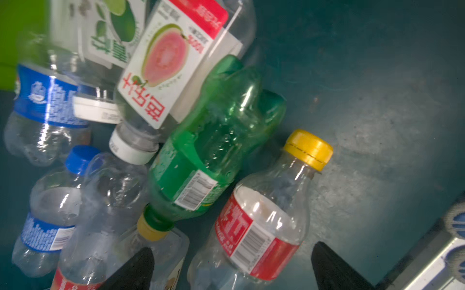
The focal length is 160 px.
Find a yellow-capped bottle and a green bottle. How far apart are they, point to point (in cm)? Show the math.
Yellow-capped bottle: pixel (261, 220), depth ~ 10.6 cm
Green bottle: pixel (209, 140), depth ~ 10.8 cm
Offset across the image ~ 6.0 cm
Depth offset = 10.8 - 10.6 = 0.2 cm
Distance = sqrt(offset across the image**2 + depth offset**2) = sqrt(6.0**2 + 0.2**2) = 6.0 cm
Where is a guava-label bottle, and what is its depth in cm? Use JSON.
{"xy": [176, 63], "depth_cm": 11.9}
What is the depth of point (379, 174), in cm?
13.4
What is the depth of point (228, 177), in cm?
12.0
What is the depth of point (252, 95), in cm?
10.2
